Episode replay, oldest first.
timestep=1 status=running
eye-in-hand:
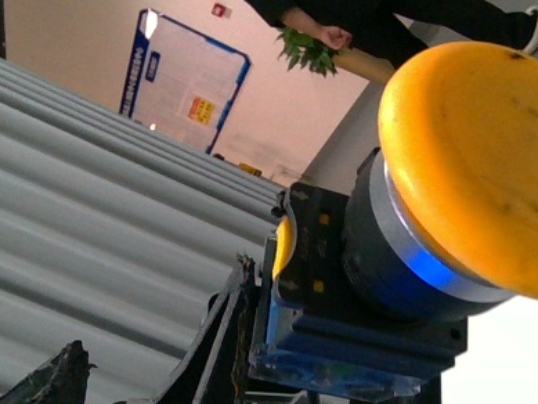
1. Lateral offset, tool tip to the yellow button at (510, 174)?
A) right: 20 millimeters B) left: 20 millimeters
A
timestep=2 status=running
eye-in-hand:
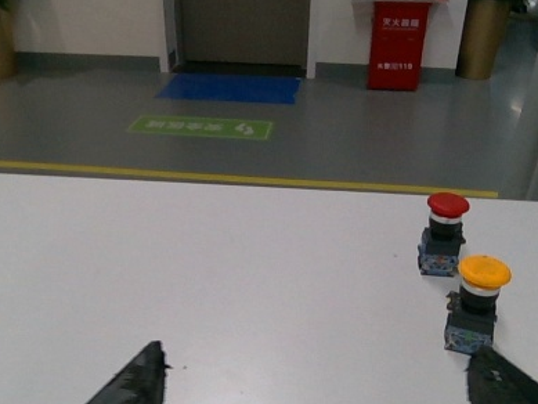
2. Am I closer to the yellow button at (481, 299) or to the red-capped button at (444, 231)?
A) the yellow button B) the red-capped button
A
